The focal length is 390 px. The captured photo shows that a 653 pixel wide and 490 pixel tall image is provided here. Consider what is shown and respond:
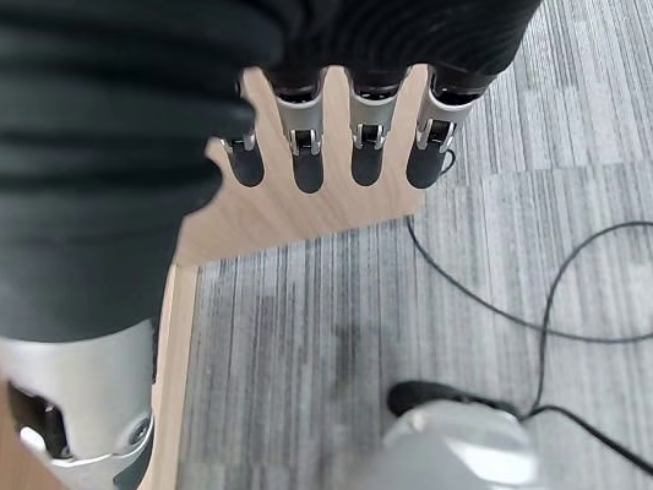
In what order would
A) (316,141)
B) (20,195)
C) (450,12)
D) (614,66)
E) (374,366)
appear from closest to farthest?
(20,195) → (450,12) → (316,141) → (374,366) → (614,66)

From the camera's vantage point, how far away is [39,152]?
0.045m

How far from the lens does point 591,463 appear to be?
54.5 centimetres

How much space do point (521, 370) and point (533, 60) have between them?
0.550m

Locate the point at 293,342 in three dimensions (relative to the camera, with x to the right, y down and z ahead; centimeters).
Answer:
(-5.8, 16.9, 65.5)

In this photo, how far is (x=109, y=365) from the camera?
2.44 inches

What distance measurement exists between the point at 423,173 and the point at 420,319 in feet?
1.648

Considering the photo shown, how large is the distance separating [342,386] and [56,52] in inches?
24.93

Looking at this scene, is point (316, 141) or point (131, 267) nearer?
point (131, 267)

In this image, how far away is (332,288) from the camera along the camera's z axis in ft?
2.214

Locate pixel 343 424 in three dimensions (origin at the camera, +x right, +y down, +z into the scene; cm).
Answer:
(2.6, 28.5, 60.2)

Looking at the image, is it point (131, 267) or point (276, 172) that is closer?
point (131, 267)

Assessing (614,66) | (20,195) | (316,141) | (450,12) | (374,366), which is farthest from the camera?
(614,66)

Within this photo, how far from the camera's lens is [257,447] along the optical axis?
23.93 inches

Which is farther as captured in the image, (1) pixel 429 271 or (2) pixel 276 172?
(1) pixel 429 271

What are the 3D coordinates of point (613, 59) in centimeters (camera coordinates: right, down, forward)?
(49.5, -32.1, 73.7)

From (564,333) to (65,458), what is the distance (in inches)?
26.48

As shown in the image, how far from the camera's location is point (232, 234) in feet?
1.959

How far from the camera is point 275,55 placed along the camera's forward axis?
0.066 metres

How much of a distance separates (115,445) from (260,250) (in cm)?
60.8

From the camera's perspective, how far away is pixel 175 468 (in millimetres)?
606

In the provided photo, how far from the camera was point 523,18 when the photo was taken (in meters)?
0.082

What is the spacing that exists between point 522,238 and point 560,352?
18.0cm
